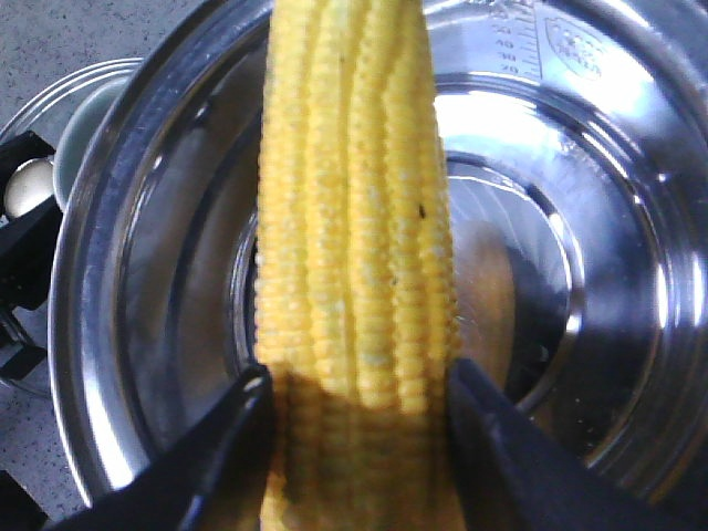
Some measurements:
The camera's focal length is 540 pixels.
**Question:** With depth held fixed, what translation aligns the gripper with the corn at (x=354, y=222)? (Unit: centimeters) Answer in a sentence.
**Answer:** The planar move that aligns the end effector with the corn at (x=354, y=222) is 0 cm to the left and 4 cm up.

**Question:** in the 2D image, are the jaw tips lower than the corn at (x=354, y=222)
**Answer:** Yes.

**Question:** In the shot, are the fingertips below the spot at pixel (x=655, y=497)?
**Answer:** No.

